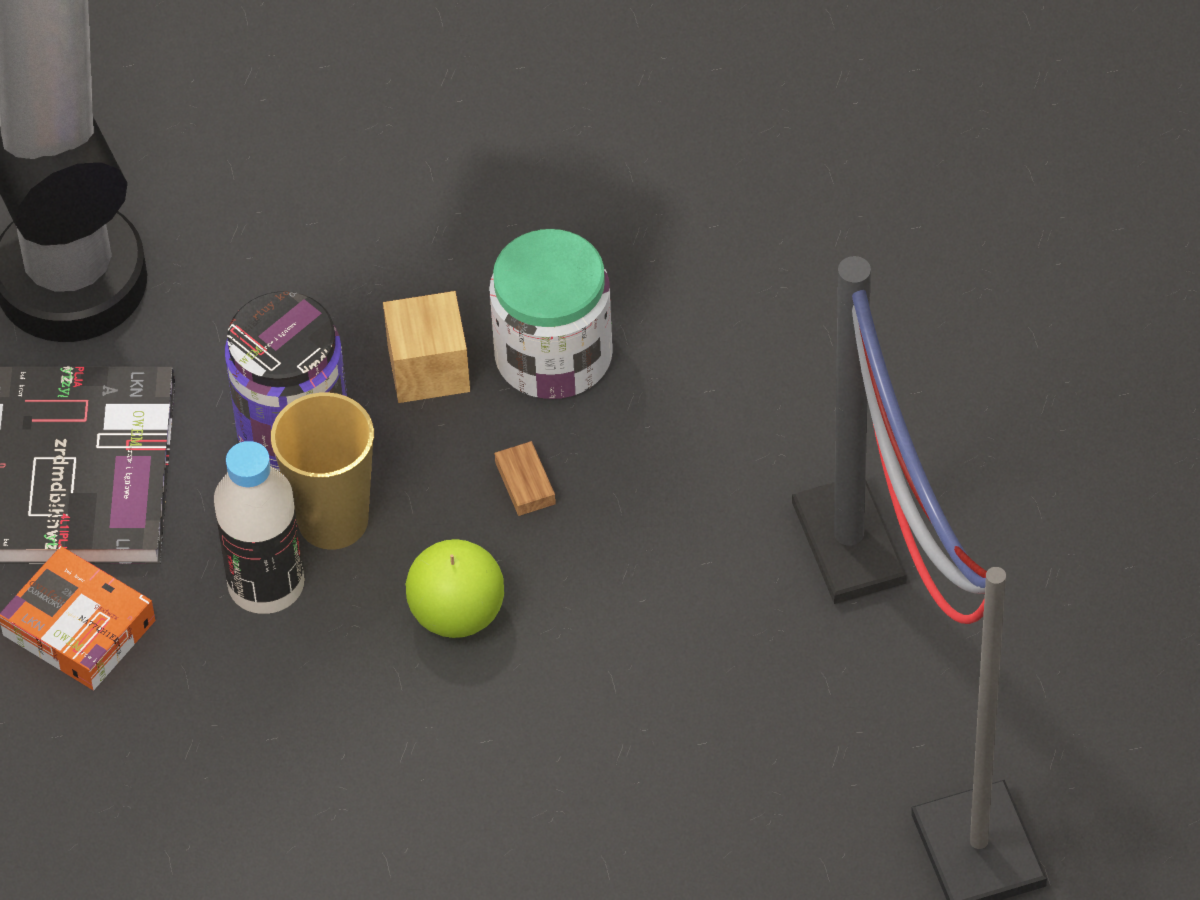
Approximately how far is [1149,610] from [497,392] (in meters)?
0.509

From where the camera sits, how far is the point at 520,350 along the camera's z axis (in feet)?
12.256

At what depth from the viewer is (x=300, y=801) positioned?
3593 mm

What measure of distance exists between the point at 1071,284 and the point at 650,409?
33.3 cm

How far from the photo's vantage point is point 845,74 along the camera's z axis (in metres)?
3.949

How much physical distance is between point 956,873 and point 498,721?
0.346 meters

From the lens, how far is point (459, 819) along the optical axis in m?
3.581

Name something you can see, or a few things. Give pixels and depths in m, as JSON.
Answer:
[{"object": "jar", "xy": [551, 314], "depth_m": 3.698}, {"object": "box", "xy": [77, 617], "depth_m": 3.652}]

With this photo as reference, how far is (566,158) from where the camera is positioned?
153.94 inches

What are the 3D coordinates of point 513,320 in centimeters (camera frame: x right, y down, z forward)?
(-6.3, -9.4, 371.7)

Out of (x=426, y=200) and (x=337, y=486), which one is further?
(x=426, y=200)

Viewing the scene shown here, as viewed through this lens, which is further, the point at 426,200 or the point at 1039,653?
the point at 426,200

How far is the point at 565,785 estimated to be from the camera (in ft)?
11.793

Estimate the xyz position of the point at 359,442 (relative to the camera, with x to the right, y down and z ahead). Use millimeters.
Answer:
(-172, -5, 3677)

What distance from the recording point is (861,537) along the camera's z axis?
368.4 centimetres

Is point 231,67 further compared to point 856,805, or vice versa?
point 231,67

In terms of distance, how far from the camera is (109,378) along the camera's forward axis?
378.0cm

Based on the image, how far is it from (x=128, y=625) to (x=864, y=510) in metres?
0.530
